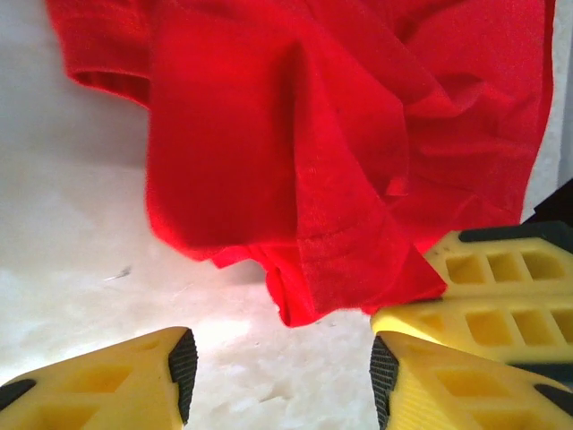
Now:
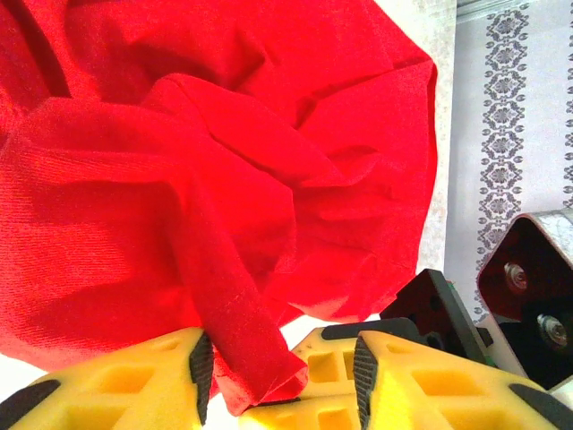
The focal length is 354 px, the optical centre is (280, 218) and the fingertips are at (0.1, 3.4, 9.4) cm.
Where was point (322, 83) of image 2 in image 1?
[422, 2]
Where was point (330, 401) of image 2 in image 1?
[478, 302]
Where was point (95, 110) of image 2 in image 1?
out of view
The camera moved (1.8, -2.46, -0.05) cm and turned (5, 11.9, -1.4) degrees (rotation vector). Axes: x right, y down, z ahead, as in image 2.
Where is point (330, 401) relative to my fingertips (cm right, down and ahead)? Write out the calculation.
Same point in image 1: (478, 302)
Lens distortion: small
Without the rotation = (478, 302) rotated by (-5, -11.9, 1.4) degrees = (392, 330)
Disparity in y = 330 - 401 = -71 px
Pixels from centre = 330 - 218 = 112 px
Depth = (focal length * move down - pixels from centre * move ahead) / disparity = (354 * (-2.46) - 112 * (-0.05)) / (-71) = (-870.84 - (-5.6)) / (-71) = -865.24 / (-71) = 12.2 cm
Right of the camera = (x - centre x) * depth / focal length = (330 - 280) * 12.2 / 354 = 1.7 cm
Down from the camera = (y - centre y) * depth / focal length = (401 - 218) * 12.2 / 354 = 6.3 cm
From the fingertips = (right, down, depth) - fingertips = (1.7, 6.3, 12.2) - (0.1, 3.4, 9.4) = (1.6, 2.9, 2.8) cm
Between the fingers? no
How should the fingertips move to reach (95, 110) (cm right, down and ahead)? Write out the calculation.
Same point in image 1: out of view, so can't triangulate
Depth: about 10.0 cm
Right of the camera = (x - centre x) * depth / focal length = (95 - 280) * 10.0 / 354 = -5.2 cm
Down from the camera = (y - centre y) * depth / focal length = (110 - 218) * 10.0 / 354 = -3.1 cm
From the fingertips = (right, down, depth) - fingertips = (-5.2, -3.1, 10.0) - (0.1, 3.4, 9.4) = (-5.3, -6.5, 0.6) cm
Between the fingers? no
